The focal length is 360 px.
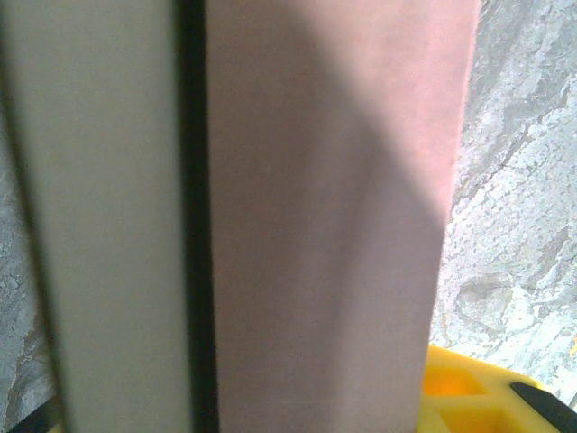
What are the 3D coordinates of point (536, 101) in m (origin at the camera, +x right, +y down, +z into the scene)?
(0.110, -0.052, 0.158)

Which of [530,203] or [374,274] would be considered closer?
[374,274]

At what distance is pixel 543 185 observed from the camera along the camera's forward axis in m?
0.168

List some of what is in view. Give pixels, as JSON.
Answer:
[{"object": "whitish panel", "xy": [99, 217]}]

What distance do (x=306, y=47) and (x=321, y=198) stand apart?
0.73 inches

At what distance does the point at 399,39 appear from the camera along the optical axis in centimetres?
4.2

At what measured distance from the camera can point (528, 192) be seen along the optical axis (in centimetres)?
16.9

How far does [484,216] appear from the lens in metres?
0.174

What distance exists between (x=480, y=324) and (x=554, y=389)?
0.062 meters

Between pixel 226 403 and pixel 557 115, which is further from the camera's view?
pixel 557 115

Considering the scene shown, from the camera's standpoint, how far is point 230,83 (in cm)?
4.3

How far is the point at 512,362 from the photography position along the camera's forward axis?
19.6 centimetres

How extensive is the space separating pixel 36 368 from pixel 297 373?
0.802 feet

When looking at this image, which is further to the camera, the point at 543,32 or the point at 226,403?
the point at 543,32

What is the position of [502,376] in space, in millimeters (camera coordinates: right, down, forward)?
(39, 30, 65)

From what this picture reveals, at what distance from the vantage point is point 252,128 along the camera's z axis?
0.044 metres

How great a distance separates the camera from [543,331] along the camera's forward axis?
0.189 m

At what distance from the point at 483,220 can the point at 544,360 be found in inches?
3.62
